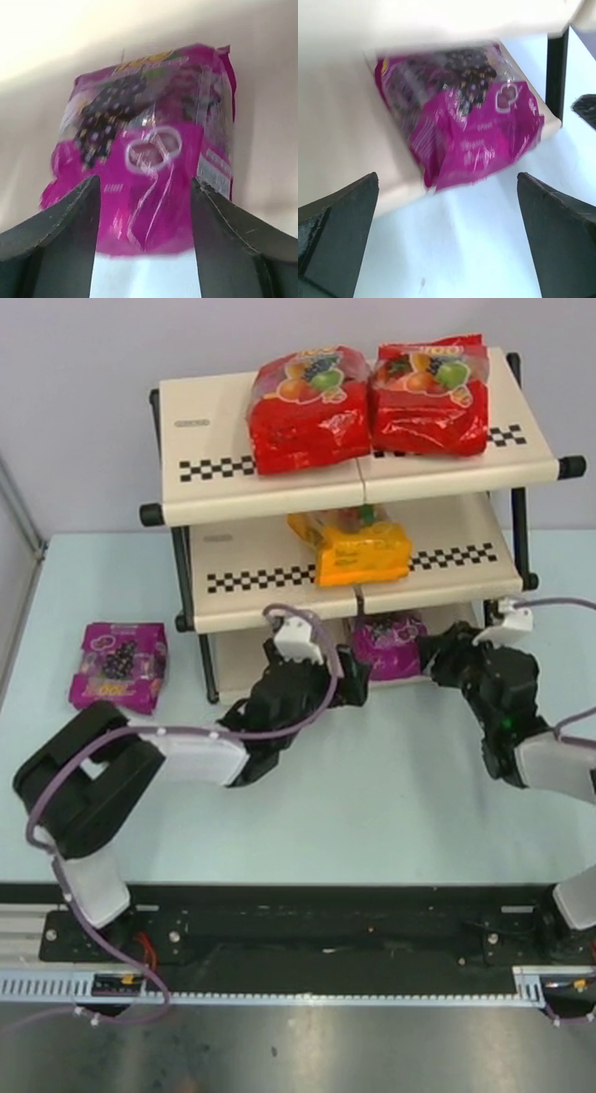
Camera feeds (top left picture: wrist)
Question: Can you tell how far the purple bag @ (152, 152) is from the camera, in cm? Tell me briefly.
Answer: Roughly 20.7 cm from the viewpoint.

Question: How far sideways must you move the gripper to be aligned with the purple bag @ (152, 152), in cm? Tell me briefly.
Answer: 0.4 cm to the right or so.

